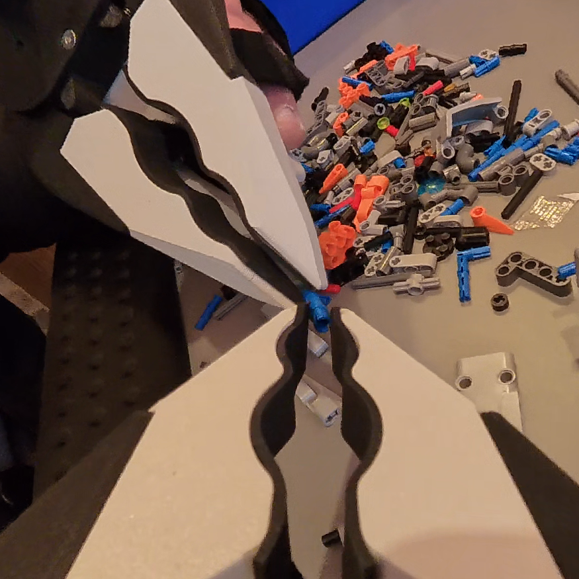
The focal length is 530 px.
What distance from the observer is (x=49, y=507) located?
0.243 feet

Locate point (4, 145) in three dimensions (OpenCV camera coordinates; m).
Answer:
(-0.196, -0.094, 0.403)

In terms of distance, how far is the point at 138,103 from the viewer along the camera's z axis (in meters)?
0.207

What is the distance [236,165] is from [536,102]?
0.221 m

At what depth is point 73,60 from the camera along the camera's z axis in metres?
0.190

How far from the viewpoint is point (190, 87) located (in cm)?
17.1

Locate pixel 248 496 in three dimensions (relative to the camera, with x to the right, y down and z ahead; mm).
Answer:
(-6, 31, 75)

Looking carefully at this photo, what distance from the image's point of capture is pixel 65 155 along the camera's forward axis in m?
0.197

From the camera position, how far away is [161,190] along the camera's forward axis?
0.177 metres

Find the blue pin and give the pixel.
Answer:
[317, 309]

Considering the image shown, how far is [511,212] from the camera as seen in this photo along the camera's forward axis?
264 mm

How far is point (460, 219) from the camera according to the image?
272 millimetres
